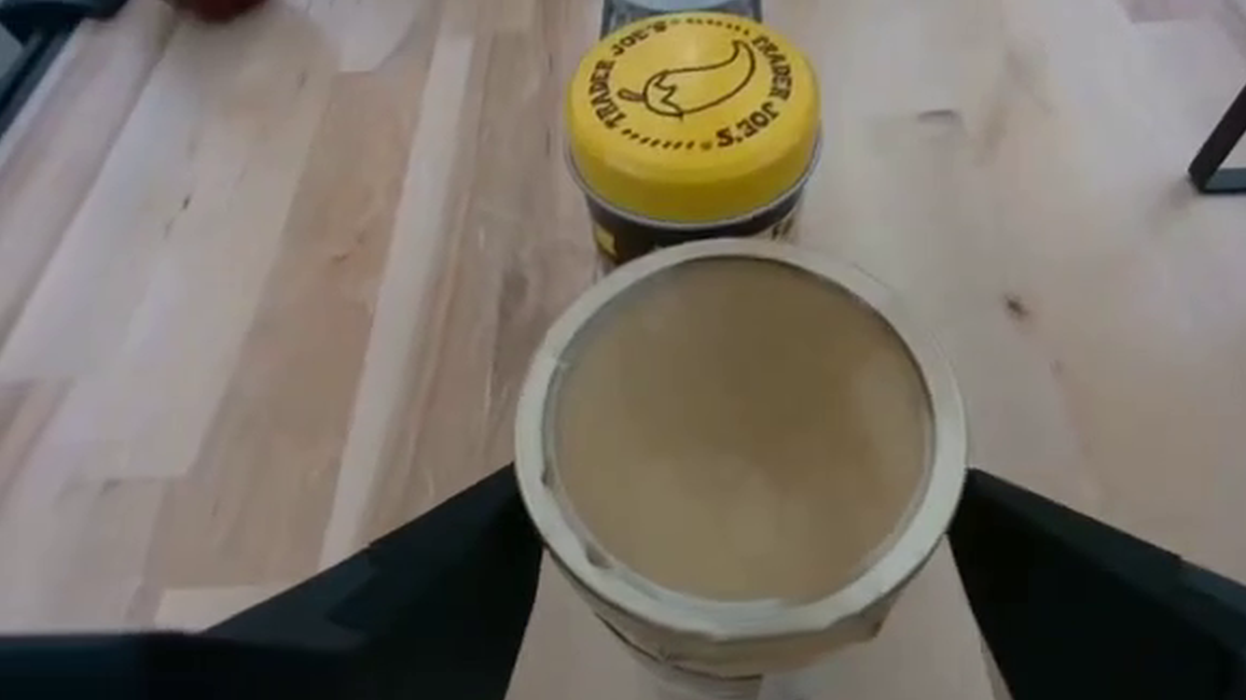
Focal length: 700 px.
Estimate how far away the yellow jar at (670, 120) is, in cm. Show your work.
Physical size ~ 4.7 cm
Endpoints: (565, 120), (820, 120)
Apparent size = 820 - 565 = 255 px
Depth = focal length * physical size / apparent size = 700 * 4.7 / 255 = 12.9 cm
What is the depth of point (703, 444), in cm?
12.0
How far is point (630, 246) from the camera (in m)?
0.138
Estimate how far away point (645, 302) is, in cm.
11.3
